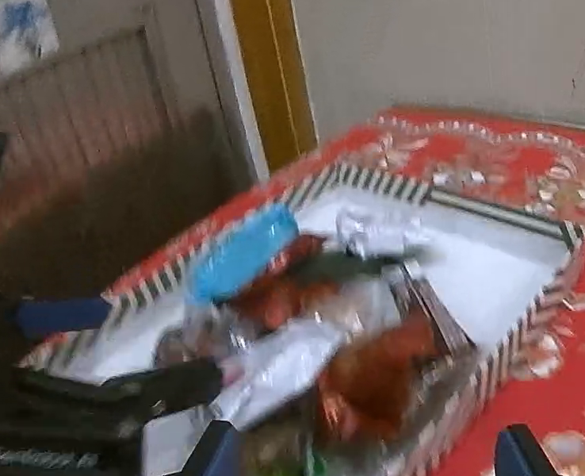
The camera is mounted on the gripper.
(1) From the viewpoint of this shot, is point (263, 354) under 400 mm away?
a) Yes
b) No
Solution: a
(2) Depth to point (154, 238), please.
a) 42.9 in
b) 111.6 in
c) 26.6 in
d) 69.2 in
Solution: c
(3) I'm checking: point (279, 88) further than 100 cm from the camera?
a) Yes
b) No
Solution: b
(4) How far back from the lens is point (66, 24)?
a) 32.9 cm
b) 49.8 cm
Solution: b
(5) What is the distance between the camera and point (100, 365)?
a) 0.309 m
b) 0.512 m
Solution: a
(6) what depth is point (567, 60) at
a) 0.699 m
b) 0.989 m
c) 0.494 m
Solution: c
